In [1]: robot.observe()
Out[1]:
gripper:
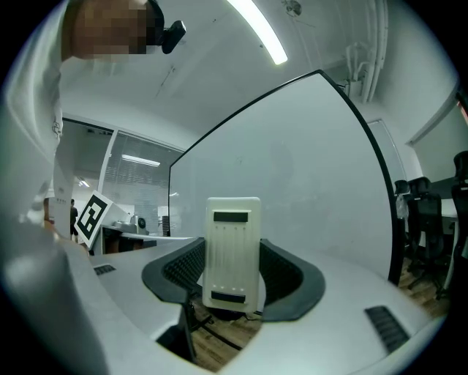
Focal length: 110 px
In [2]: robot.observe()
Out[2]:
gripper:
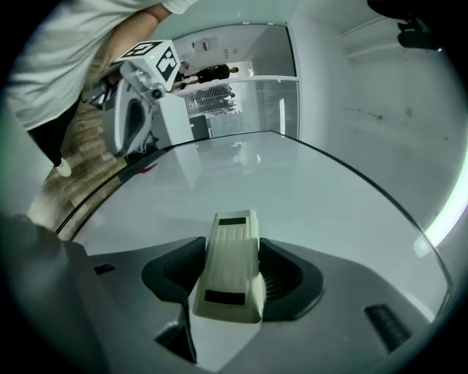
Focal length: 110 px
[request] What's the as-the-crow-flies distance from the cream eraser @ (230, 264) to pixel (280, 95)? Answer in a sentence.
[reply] Taking depth into account, the cream eraser @ (230, 264) and pixel (280, 95) are 192.8 cm apart.
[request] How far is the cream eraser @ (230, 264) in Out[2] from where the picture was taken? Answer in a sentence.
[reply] The depth of the cream eraser @ (230, 264) in Out[2] is 8.0 cm.
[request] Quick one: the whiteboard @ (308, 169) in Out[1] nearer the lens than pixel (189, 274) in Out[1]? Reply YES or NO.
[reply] NO
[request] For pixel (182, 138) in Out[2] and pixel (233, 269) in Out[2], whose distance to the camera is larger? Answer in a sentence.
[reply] Measured from the camera, the farther of pixel (182, 138) in Out[2] and pixel (233, 269) in Out[2] is pixel (182, 138) in Out[2].
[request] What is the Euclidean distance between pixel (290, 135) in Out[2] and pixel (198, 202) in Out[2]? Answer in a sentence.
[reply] The Euclidean distance from pixel (290, 135) in Out[2] to pixel (198, 202) in Out[2] measures 185.5 cm.
